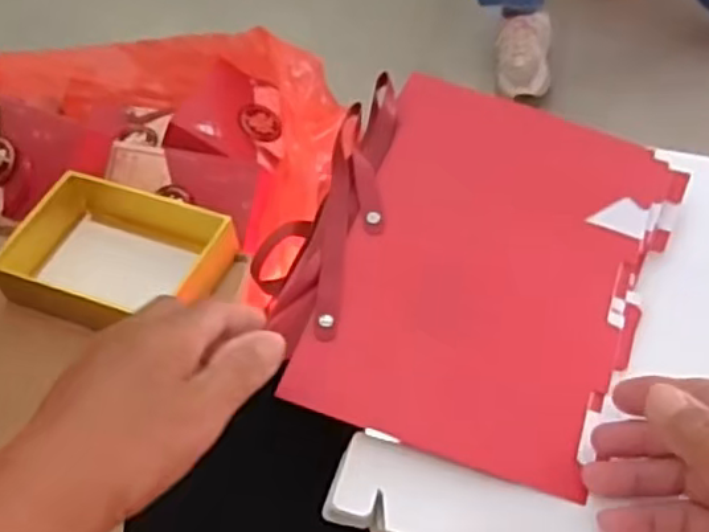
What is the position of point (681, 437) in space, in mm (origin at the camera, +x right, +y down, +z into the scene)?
(135, 70, 332)

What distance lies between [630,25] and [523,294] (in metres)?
1.27

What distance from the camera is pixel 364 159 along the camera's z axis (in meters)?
0.51

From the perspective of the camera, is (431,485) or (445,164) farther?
(445,164)

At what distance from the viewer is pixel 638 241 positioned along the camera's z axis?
1.601ft

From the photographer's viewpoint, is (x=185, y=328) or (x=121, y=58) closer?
(x=185, y=328)

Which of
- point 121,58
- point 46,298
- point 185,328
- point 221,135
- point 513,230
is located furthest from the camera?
point 121,58

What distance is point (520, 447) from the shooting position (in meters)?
0.42

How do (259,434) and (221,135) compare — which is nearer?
(259,434)

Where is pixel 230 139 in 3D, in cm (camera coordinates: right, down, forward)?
(-14.1, -14.4, 93.4)

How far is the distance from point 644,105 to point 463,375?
1086 mm

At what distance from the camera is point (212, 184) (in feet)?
2.87

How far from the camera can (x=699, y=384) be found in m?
0.37

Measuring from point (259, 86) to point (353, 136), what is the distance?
0.48 meters

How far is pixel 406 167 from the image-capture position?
20.07 inches

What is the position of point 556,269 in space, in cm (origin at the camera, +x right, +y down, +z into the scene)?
(11.9, 0.2, 47.8)

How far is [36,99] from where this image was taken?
105.7 cm

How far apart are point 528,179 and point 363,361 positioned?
0.548 ft

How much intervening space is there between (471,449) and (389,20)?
3.846 feet

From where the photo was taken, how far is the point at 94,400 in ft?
1.05

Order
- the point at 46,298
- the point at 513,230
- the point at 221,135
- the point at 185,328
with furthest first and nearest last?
the point at 221,135 → the point at 46,298 → the point at 513,230 → the point at 185,328

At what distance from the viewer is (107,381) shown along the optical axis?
0.33 m

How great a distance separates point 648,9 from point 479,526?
1394 mm
